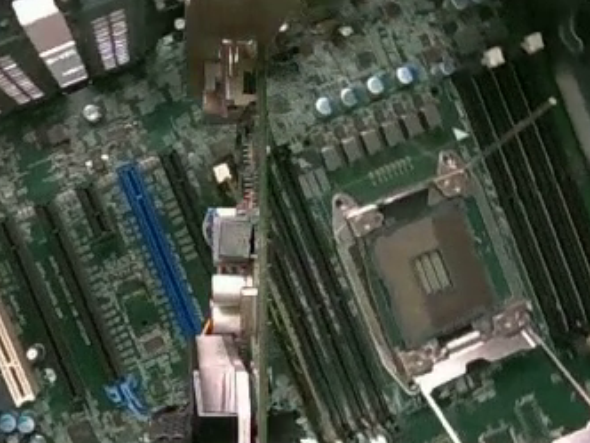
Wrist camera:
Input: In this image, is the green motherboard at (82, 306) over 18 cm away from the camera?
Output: yes
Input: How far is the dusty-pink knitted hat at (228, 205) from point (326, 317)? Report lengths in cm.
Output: no dusty-pink knitted hat in this image
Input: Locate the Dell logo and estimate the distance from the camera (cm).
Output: Dell logo not visible
